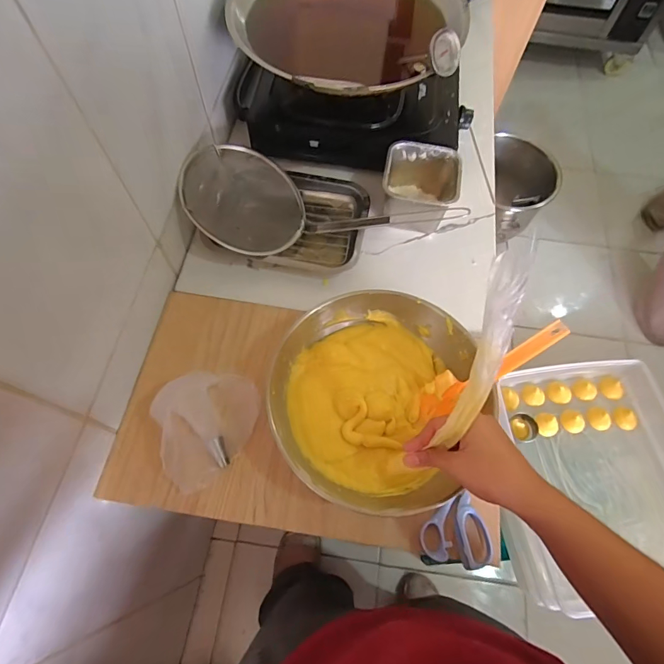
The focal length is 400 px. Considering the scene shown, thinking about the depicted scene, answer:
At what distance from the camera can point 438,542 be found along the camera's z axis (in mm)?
481

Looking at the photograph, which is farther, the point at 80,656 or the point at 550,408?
the point at 550,408

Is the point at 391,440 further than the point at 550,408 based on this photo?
No

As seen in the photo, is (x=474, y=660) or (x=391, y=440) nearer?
(x=474, y=660)

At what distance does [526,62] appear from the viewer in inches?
73.31

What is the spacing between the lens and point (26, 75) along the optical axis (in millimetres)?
313

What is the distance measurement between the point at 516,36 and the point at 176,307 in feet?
3.78

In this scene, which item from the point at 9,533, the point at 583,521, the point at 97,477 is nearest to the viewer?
the point at 583,521

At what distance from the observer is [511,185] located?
1.40 metres

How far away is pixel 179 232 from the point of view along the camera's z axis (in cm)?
61.4

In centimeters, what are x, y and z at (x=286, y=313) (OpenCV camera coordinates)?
(-6.9, -2.9, 61.7)

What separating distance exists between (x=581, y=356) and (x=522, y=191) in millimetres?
669

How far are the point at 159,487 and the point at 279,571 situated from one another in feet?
2.34

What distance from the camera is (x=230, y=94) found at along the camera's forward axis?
70.7cm

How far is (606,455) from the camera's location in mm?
698

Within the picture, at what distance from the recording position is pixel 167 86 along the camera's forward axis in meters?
0.52

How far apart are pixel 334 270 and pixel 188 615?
3.147 ft

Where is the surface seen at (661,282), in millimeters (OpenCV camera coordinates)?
(1060, -159, 1295)

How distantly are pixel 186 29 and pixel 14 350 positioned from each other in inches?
18.53

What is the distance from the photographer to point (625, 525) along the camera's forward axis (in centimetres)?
65.2

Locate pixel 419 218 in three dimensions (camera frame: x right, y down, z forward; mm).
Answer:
(139, -181, 639)

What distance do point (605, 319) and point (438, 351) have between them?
1.23 meters

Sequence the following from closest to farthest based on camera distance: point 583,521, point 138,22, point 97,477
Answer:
point 583,521
point 138,22
point 97,477
